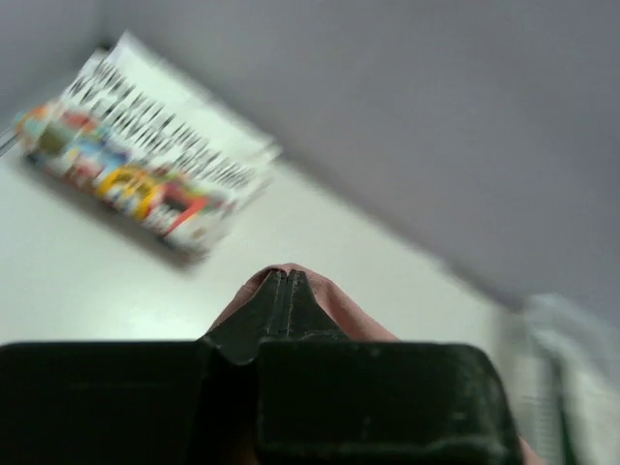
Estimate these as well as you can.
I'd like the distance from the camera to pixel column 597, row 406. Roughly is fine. Approx. 71 centimetres
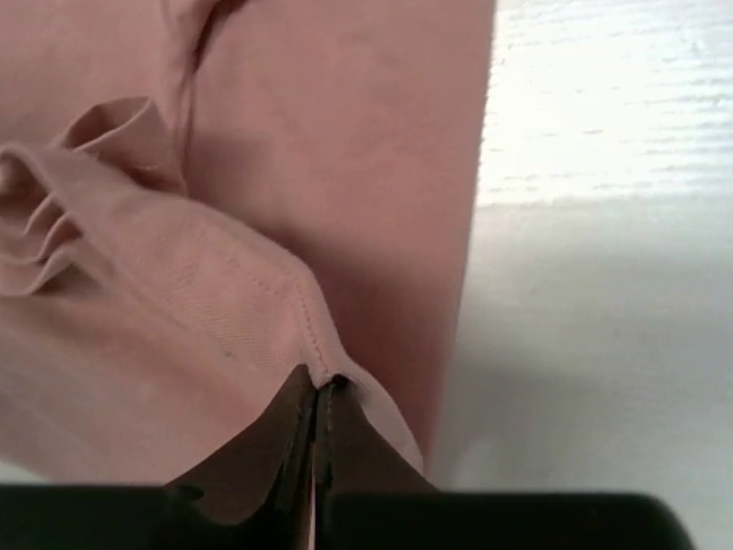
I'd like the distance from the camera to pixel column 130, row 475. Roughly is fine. Approx. 25 centimetres
